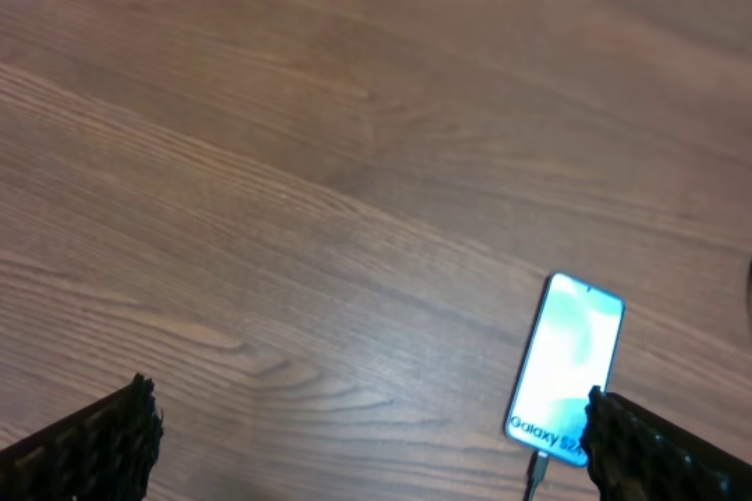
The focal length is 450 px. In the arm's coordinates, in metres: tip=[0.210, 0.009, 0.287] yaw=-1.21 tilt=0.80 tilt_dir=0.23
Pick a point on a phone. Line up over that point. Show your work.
Phone: at (571, 350)
Spot straight below the gripper: (324, 408)
Gap right in the picture ≈ 0.219 m
Gap up in the picture ≈ 0.052 m
Picture right, in the arm's axes = (cos(yaw), sin(yaw)) = (cos(-1.21), sin(-1.21)) = (0.353, -0.936)
Picture up, in the arm's axes = (-sin(yaw), cos(yaw)) = (0.936, 0.353)
Move = gap right × picture right + gap up × picture up = 0.219 × (0.353, -0.936) + 0.052 × (0.936, 0.353) = (0.126, -0.187) m
Target = tip + move = (0.210, 0.009) + (0.126, -0.187) = (0.336, -0.178) m
Length of the move = √(0.126² + (-0.187)²) = 0.225 m
Lined up already (within 0.02 m)? 0.225 ≥ 0.02, so no
